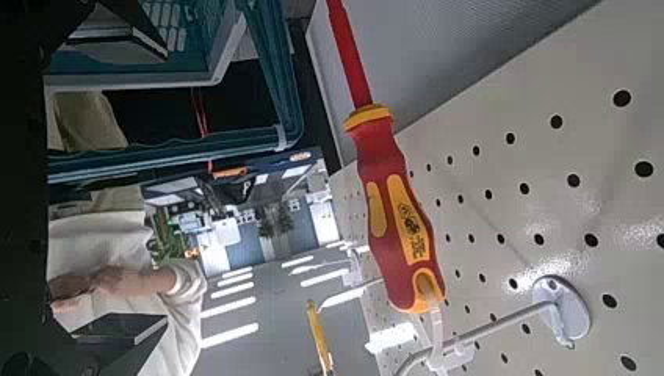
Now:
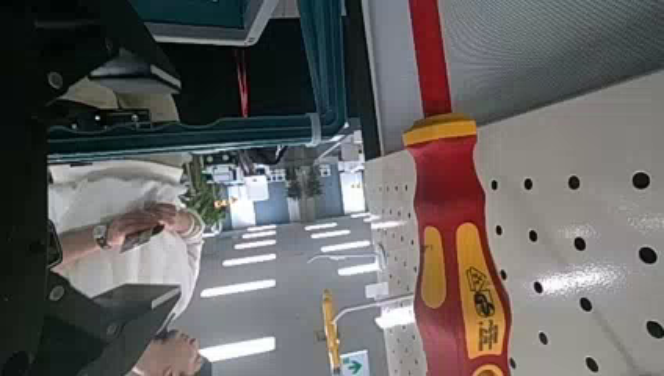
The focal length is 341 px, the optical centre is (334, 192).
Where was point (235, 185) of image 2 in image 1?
[204, 232]
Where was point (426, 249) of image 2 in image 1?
[370, 199]
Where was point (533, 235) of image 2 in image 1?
[460, 198]
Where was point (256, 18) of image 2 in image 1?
[220, 59]
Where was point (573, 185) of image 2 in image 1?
[476, 152]
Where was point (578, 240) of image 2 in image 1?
[487, 192]
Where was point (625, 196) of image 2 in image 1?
[504, 151]
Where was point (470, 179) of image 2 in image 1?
[391, 146]
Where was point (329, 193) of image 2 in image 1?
[301, 227]
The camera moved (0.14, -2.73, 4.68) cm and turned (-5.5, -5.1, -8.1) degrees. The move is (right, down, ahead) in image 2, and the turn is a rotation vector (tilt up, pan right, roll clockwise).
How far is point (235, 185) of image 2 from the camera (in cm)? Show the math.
In image 1: (204, 232)
Lens distortion: small
With the camera's turn undone = (204, 232) rotated by (5.5, 5.1, 8.1) degrees = (236, 183)
Parallax in y = 183 - 185 = -2 px, too small to triangulate
Depth by eye ~ 513.9 cm
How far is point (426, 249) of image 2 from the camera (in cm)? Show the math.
In image 1: (370, 199)
Lens distortion: small
With the camera's turn undone = (370, 199) rotated by (5.5, 5.1, 8.1) degrees = (402, 173)
Parallax in y = 173 - 249 = -76 px
Pixels from centre = 173 - 192 = -19 px
Depth = (focal length * move down - pixels from centre * move ahead) / parallax = (341 * (-2.73) - (-19) * 4.68) / (-76) = (-930.93 - (-88.92)) / (-76) = -842.01 / (-76) = 11.1 cm
